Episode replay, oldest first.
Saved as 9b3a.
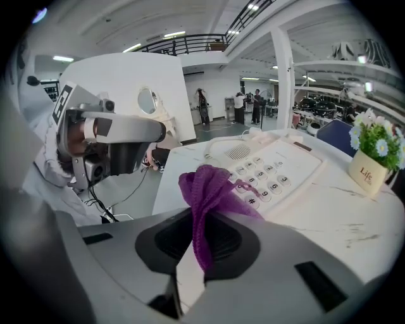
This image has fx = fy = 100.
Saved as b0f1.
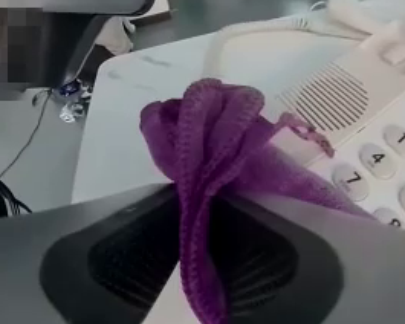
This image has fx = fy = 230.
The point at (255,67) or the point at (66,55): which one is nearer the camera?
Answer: point at (66,55)
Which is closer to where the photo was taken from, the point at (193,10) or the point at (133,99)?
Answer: point at (133,99)
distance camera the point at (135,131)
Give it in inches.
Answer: 8.4
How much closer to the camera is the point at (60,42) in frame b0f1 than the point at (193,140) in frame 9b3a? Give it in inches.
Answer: 96.6
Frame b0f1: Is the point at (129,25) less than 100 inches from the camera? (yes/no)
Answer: yes
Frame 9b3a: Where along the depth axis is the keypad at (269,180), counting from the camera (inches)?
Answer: 4.7
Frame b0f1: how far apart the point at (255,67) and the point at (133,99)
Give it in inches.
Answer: 5.6
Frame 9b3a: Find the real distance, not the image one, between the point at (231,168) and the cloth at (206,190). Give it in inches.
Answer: 3.5
